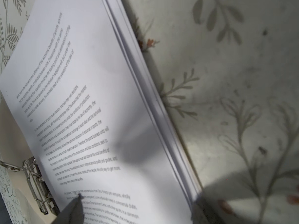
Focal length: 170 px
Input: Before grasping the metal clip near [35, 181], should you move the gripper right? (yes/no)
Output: No.
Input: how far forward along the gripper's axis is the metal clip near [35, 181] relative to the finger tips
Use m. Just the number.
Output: 0.117
